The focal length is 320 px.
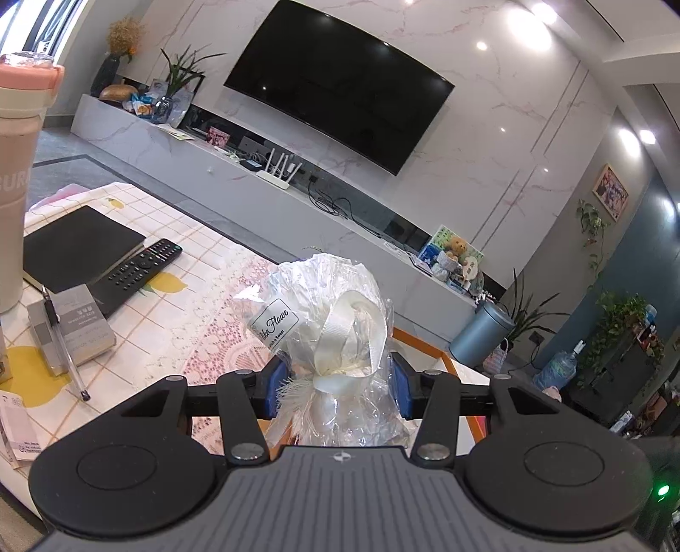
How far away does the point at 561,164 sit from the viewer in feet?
5.535

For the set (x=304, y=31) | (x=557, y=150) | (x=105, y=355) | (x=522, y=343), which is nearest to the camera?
(x=105, y=355)

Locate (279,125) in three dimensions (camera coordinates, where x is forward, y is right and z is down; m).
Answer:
(1.692, -0.358, -0.939)

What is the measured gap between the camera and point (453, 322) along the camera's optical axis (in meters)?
1.912

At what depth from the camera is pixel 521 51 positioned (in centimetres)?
139.2

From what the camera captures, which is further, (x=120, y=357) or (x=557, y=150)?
(x=557, y=150)

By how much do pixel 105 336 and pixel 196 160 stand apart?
160.5cm

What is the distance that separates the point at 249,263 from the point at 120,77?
2174 millimetres

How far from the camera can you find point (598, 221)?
1.821m

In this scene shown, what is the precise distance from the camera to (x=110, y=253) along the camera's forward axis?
337 mm

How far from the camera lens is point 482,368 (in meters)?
1.859

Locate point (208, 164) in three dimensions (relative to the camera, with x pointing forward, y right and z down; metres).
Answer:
(1.549, -0.725, -0.660)

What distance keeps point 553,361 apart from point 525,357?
270mm

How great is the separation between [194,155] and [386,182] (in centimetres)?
114.0

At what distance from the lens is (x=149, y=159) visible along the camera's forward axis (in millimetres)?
1521

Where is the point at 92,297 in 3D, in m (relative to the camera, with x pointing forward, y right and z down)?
(0.267, -0.269, 0.014)

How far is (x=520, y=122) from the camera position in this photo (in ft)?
5.266

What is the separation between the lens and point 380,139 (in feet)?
5.349

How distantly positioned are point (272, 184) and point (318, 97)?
22.28 inches

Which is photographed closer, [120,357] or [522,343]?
[120,357]

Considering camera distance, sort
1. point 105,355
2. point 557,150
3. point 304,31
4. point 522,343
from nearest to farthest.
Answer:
point 105,355
point 304,31
point 557,150
point 522,343

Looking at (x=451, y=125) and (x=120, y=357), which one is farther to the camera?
(x=451, y=125)

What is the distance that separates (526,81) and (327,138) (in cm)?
139.2
